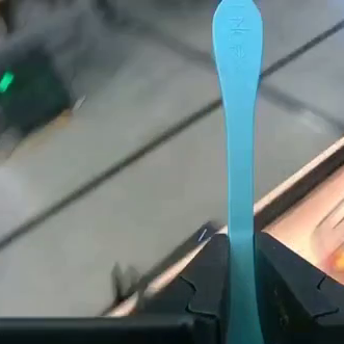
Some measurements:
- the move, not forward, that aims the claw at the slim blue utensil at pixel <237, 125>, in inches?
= 0.1 left / 1.5 up
